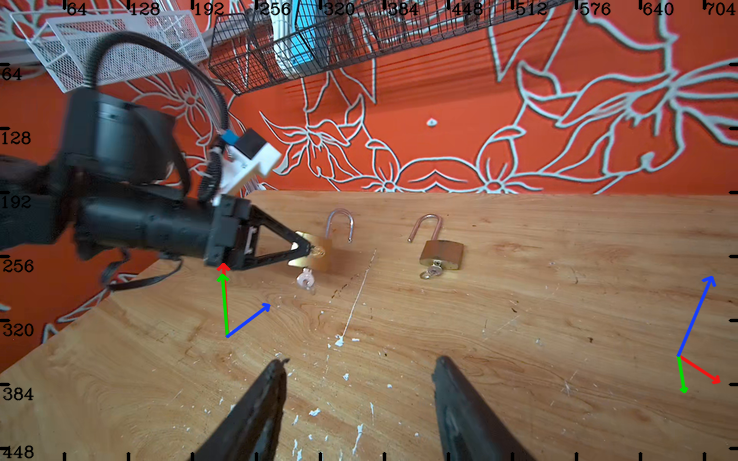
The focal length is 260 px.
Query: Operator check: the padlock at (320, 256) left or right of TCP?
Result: Hmm, left.
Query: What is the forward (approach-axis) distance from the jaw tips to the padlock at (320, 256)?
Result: I'd say 0.242 metres.
